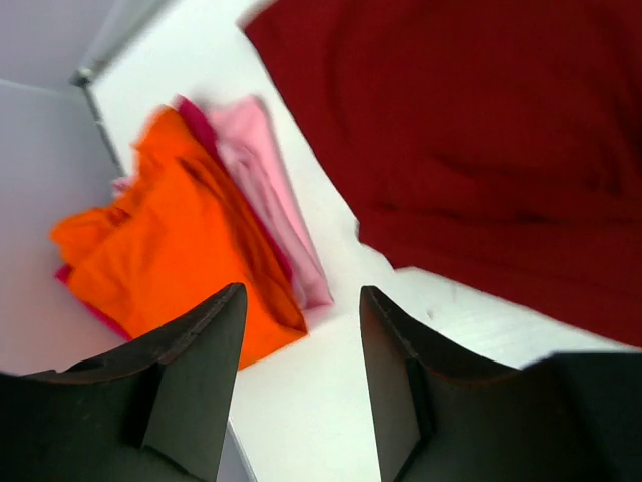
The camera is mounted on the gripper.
Prompt: Which is closer to the fingertips of the gripper in this image, the red cloth at (473,126) or the pink cloth at (246,143)?
(1) the red cloth
(2) the pink cloth
Response: 1

Prompt: So, are my fingers currently right of the orange shirt at (182,236)?
(1) No
(2) Yes
Response: 2

Prompt: If we drive the gripper forward 0.19 m, do the fingertips stop short of the point where they'd be even with the orange shirt at (182,236)?
(1) Yes
(2) No
Response: 2

Prompt: The red cloth at (473,126) doesn't move. Which direction in the frame, up or down, does the orange shirt at (182,236) have to travel to reach it?
(1) down
(2) up
Response: 2

